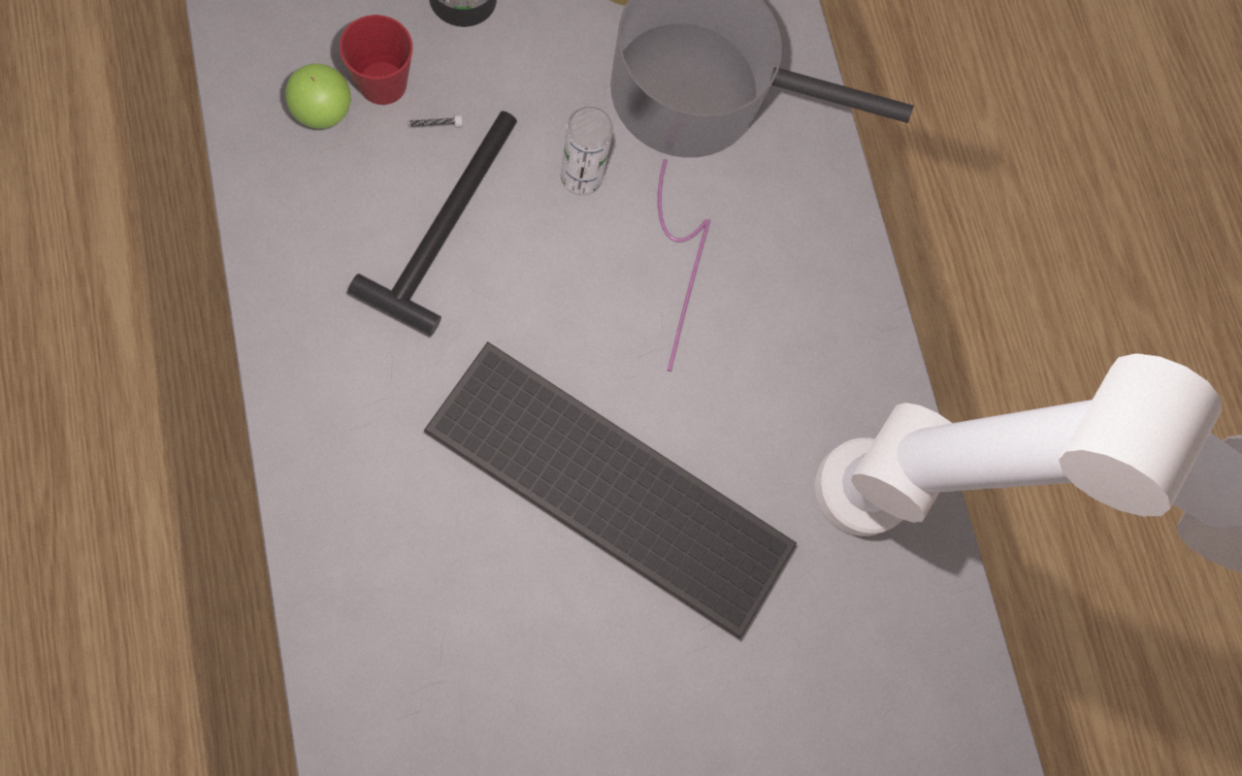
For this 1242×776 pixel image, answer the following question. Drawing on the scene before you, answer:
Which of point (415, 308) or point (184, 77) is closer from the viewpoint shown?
point (415, 308)

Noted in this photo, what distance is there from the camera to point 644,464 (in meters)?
1.337

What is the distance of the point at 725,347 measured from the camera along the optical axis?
1.400 m

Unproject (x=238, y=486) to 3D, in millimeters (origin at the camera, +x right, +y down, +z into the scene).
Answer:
(-668, 172, 1997)

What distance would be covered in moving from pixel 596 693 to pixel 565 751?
0.071 metres

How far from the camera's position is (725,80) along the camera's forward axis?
4.890 ft

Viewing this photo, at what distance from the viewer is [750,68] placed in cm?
149.9

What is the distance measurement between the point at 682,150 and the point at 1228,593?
1.453m

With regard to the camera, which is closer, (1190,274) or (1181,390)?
(1181,390)

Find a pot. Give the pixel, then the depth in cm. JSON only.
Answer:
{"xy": [709, 74], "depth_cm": 149.0}

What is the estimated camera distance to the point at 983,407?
2.192 meters

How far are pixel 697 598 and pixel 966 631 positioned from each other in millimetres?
325

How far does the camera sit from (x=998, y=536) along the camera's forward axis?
6.987 feet

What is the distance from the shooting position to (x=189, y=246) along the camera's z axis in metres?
2.098

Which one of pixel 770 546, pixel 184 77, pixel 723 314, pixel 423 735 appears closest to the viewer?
pixel 423 735

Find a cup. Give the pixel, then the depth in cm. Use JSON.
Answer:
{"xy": [377, 57], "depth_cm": 143.2}

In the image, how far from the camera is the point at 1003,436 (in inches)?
39.64

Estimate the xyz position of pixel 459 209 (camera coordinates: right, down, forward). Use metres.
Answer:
(-0.195, -0.216, 1.384)

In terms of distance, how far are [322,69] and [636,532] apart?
66.2cm
